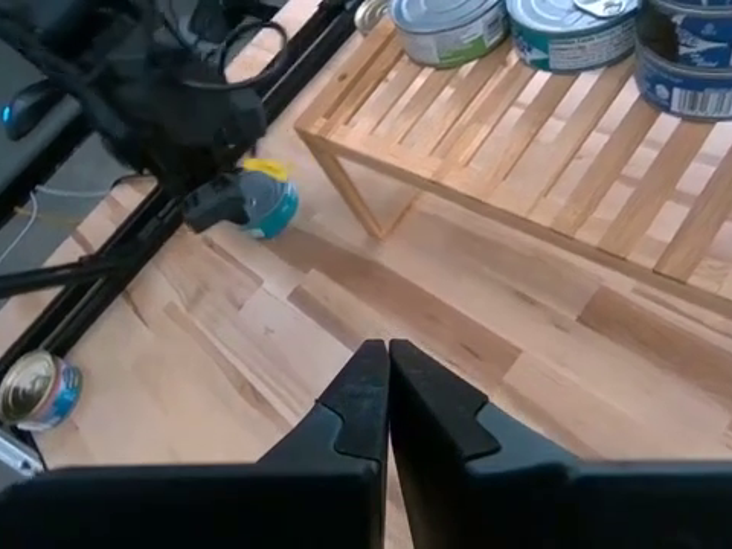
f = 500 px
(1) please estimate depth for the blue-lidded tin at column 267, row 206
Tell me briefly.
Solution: The blue-lidded tin at column 267, row 206 sits 0.502m from the camera.
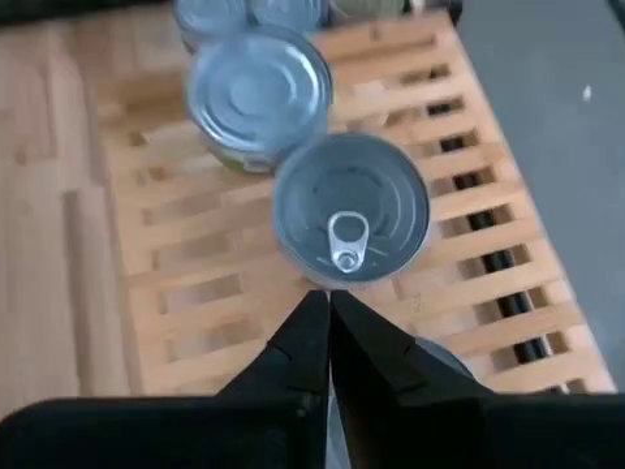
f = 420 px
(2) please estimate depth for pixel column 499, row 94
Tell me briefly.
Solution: Pixel column 499, row 94 sits 1.518m from the camera.
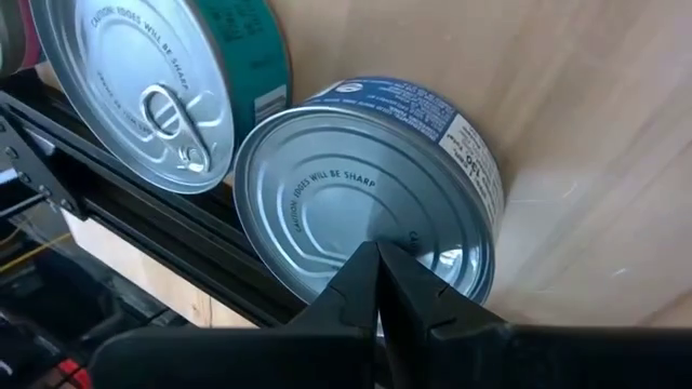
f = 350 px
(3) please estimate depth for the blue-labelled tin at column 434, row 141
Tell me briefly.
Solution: The blue-labelled tin at column 434, row 141 sits 0.088m from the camera.
